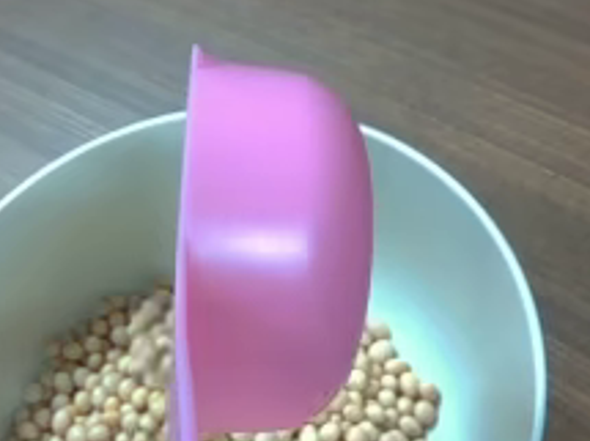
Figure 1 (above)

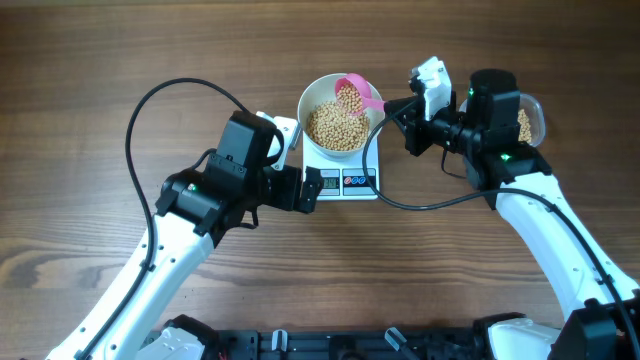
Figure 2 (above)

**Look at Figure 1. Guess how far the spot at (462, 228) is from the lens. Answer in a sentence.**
Along the camera's viewing axis, the spot at (462, 228) is 9.4 inches out.

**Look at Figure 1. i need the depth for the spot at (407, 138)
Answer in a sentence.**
By my estimate, the spot at (407, 138) is 15.3 inches from the camera.

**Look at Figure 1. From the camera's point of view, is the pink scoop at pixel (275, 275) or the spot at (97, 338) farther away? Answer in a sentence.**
Of the two, the spot at (97, 338) and the pink scoop at pixel (275, 275), the farther is the spot at (97, 338).

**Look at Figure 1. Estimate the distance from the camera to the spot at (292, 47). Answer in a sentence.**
The distance from the camera to the spot at (292, 47) is 17.1 inches.

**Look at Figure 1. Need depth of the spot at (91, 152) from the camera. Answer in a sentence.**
By my estimate, the spot at (91, 152) is 10.6 inches from the camera.

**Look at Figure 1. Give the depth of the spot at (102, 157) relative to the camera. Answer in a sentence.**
The distance between the lens and the spot at (102, 157) is 10.7 inches.

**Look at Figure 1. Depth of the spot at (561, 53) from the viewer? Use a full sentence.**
The camera's distance to the spot at (561, 53) comes out to 16.0 inches.

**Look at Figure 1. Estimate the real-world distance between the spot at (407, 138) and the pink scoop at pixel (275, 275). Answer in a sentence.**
The distance of the spot at (407, 138) from the pink scoop at pixel (275, 275) is about 11.2 inches.

